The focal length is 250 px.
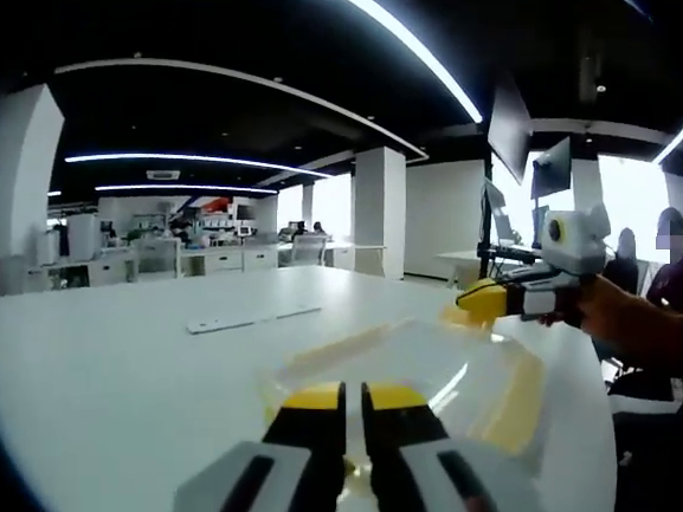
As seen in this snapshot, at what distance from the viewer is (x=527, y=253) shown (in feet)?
2.170

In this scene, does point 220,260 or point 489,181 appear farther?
point 220,260

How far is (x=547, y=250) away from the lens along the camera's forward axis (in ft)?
0.688

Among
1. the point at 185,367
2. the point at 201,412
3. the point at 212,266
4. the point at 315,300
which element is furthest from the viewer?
the point at 212,266

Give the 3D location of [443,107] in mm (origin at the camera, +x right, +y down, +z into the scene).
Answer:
(1560, -2355, 3152)

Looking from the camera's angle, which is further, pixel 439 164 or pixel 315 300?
pixel 439 164

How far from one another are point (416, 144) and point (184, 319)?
17.073 ft

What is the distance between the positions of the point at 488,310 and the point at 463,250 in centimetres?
563.1

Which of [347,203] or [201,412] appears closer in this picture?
[201,412]

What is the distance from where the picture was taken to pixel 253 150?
16.279 ft

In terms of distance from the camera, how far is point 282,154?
5.367 meters

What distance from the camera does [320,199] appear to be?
23.893ft

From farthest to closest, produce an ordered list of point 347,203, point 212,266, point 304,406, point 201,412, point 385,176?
point 347,203, point 385,176, point 212,266, point 201,412, point 304,406

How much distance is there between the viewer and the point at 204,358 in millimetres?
299

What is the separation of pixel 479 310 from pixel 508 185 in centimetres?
522.9

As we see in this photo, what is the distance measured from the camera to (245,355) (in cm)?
32.8

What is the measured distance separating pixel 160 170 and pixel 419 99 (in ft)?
20.247

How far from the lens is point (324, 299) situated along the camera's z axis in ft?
2.160

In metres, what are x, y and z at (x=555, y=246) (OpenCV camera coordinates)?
(0.230, -0.013, 0.194)

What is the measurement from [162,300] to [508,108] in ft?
4.202

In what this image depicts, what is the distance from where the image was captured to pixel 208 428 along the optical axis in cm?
16.7

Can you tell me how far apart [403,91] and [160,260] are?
3.560 metres

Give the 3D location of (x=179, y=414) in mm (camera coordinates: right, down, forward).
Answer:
(-168, 158, 174)
